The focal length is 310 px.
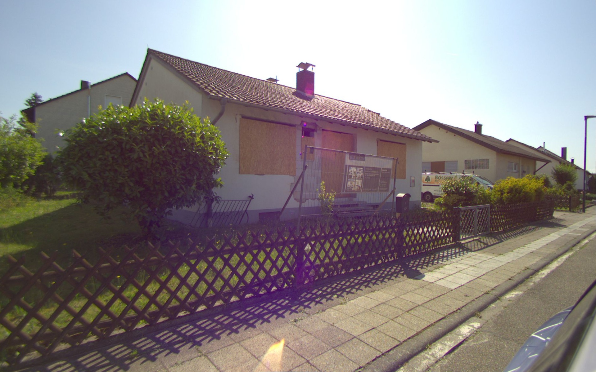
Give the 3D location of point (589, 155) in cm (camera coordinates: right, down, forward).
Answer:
(1600, -143, 1672)

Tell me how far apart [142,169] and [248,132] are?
14.6 feet

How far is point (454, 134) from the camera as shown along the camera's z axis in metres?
25.1

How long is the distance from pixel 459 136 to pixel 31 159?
87.1ft

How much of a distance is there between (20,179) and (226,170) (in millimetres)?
4667

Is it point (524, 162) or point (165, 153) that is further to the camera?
point (524, 162)

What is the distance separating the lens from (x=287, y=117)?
392 inches

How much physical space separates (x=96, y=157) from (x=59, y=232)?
3.42m

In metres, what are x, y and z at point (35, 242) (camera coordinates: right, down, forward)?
(-4.64, 1.05, 5.54)

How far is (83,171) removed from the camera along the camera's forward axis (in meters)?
4.86

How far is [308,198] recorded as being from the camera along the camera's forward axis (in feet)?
35.1

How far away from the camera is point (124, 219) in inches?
185

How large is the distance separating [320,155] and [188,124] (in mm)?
6109

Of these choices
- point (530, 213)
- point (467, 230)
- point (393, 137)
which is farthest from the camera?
point (393, 137)

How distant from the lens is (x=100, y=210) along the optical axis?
522cm

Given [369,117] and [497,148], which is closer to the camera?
[369,117]

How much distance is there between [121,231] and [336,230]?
5.00 metres

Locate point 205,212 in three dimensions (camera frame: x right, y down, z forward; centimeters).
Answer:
(-235, 76, 819)

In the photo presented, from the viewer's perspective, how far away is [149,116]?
5268mm

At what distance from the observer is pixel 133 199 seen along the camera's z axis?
4.87 metres

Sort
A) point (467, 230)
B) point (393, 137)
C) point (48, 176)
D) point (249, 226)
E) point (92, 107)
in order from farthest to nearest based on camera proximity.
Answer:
point (92, 107)
point (393, 137)
point (467, 230)
point (249, 226)
point (48, 176)

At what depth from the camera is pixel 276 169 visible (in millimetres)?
9751

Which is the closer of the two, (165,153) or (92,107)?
(165,153)
